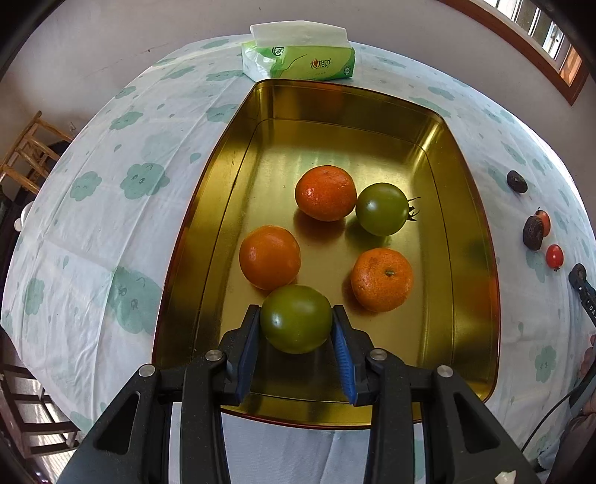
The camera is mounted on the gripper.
Q1. Width of the green tomato at <297, 316> please.
A1. Side to side, the width of the green tomato at <297, 316> is about 35 mm.

Q2. The orange at <326, 190> — how wide is it in reality?
A2. A grasp on the orange at <326, 190> requires a jaw opening of about 40 mm.

Q3. How far away does the green tomato at <297, 316> sit from the point where this was shot?
A3. Seen from the camera, the green tomato at <297, 316> lies at a depth of 101 mm.

